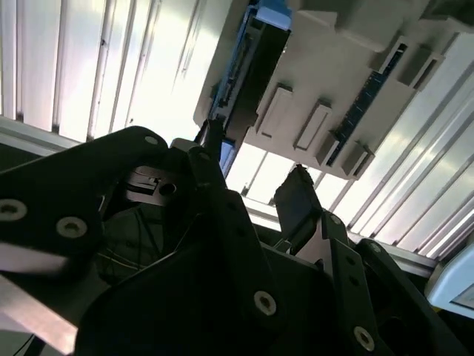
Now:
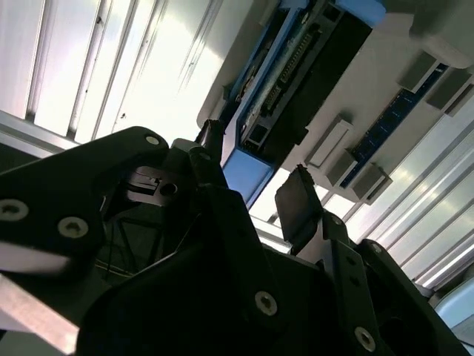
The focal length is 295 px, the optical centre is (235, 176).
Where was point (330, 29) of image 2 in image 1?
[258, 36]
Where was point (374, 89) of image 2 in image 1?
[347, 74]
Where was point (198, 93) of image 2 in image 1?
[191, 94]
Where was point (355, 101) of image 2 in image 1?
[331, 86]
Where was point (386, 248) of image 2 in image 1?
[384, 222]
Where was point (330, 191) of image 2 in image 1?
[322, 172]
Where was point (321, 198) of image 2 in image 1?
[316, 179]
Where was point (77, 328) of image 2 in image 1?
on the gripper
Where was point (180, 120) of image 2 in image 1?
[179, 119]
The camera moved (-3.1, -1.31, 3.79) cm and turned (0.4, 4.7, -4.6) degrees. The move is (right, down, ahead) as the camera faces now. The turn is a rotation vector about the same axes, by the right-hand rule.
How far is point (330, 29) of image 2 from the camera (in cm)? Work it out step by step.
In image 1: (258, 36)
Lens distortion: small
Without the rotation = (258, 36) rotated by (-0.4, -4.7, 4.6) degrees = (245, 40)
Disparity in x = 245 - 330 = -85 px
Pixels from centre = 245 - 235 = 10 px
Depth = (focal length × move right - pixels from centre × move ahead) / disparity = (295 × (-3.1) - 10 × 3.79) / (-85) = (-914.5 - 37.9) / (-85) = -952.4 / (-85) = 11.2 cm
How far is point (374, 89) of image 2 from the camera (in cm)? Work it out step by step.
In image 1: (347, 74)
Lens distortion: small
Without the rotation = (347, 74) rotated by (-0.4, -4.7, 4.6) degrees = (327, 87)
Disparity in x = 327 - 374 = -47 px
Pixels from centre = 327 - 235 = 92 px
Depth = (focal length × move right - pixels from centre × move ahead) / disparity = (295 × (-3.1) - 92 × 3.79) / (-47) = (-914.5 - 348.68) / (-47) = -1263.18 / (-47) = 26.9 cm
